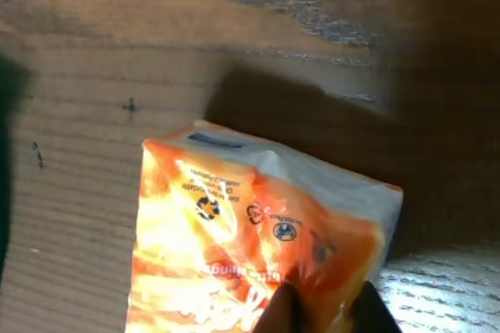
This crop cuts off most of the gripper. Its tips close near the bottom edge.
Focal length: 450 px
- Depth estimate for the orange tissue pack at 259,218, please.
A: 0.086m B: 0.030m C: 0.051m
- A
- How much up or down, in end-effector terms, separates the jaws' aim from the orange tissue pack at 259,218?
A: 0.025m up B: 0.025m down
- A
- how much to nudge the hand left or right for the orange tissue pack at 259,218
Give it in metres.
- 0.011m left
